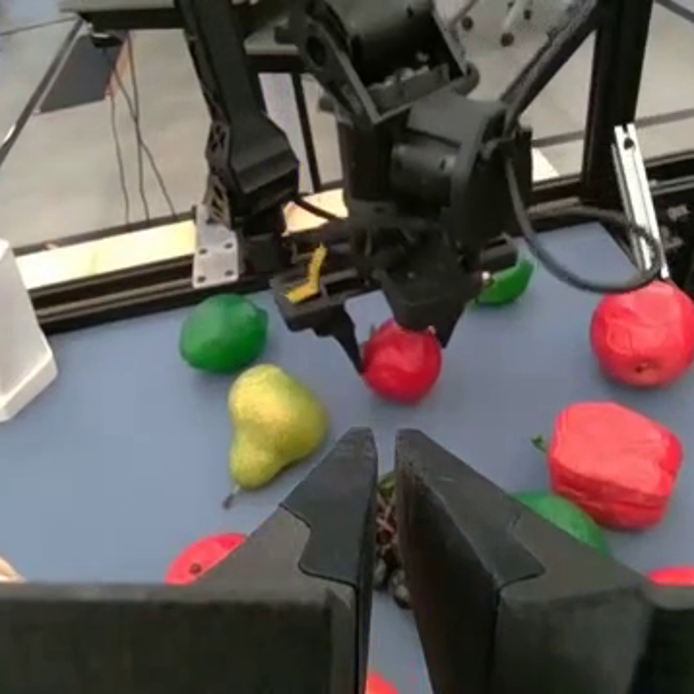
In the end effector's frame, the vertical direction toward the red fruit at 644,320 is down.
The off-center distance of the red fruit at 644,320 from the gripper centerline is 23.1 centimeters right.
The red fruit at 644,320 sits 47.4 centimeters from the camera.
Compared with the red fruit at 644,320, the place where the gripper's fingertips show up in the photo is lower.
